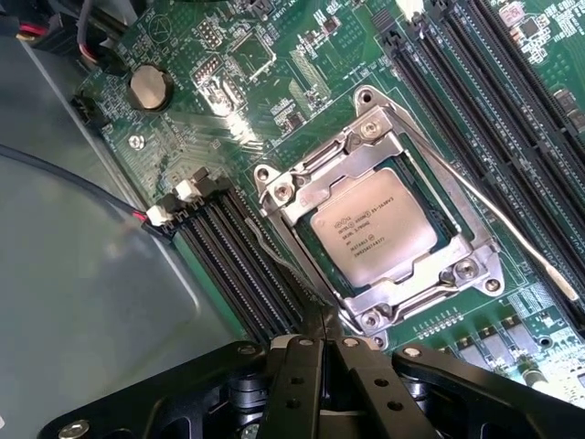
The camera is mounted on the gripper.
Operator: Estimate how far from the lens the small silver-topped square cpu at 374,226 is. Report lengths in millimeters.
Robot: approximately 152 mm
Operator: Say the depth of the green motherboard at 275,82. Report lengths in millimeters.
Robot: approximately 160 mm
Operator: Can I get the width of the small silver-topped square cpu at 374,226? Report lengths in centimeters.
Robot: approximately 4.3 cm
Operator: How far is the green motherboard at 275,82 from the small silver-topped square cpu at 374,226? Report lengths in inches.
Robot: approximately 3.0 in
